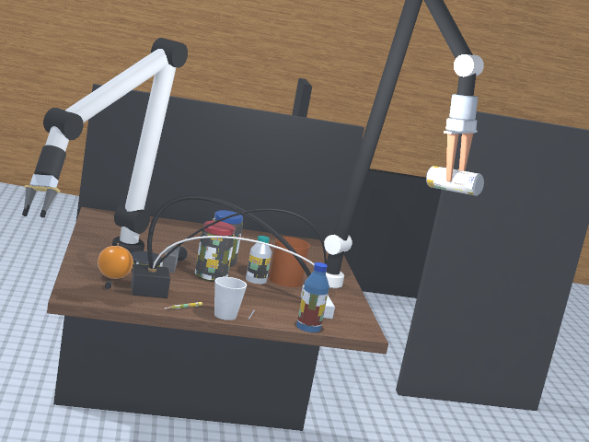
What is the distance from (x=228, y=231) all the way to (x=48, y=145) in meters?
0.487

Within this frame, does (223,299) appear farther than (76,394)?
No

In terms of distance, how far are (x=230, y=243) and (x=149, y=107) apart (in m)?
0.403

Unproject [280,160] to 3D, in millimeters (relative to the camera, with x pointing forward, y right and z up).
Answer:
(2863, -43, 181)

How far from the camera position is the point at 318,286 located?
2190 millimetres

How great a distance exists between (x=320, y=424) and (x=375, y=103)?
1.270 m

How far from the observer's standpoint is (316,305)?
220.0cm

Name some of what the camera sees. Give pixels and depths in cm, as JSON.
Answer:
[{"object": "bottle", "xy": [259, 261], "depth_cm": 245.3}, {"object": "mug", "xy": [287, 264], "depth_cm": 247.1}]

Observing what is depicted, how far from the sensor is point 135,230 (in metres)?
2.460

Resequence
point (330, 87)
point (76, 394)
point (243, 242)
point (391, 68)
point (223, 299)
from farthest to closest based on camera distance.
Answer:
point (330, 87)
point (76, 394)
point (243, 242)
point (391, 68)
point (223, 299)

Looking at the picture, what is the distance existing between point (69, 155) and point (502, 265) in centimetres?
268.9

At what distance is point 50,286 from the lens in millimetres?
3929

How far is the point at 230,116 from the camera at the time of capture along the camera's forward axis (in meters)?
2.807

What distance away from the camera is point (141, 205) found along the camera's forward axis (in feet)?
8.091

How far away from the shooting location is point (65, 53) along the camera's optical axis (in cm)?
503.4

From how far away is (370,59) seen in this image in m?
5.034

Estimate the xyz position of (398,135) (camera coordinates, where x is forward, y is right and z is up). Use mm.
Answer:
(5144, 563, 459)

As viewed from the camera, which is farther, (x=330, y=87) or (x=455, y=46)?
(x=330, y=87)
